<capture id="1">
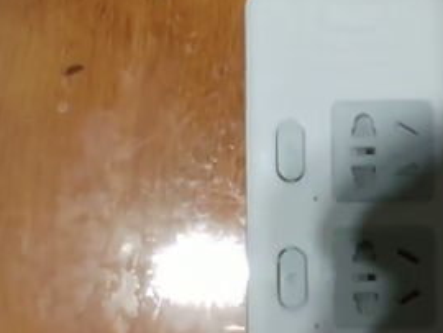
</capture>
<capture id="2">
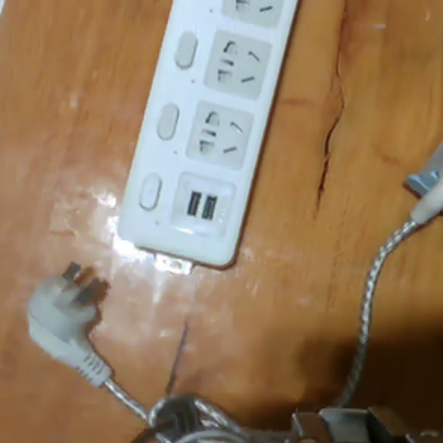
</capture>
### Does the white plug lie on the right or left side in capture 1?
Right.

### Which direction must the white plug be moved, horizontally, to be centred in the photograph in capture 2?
Right.

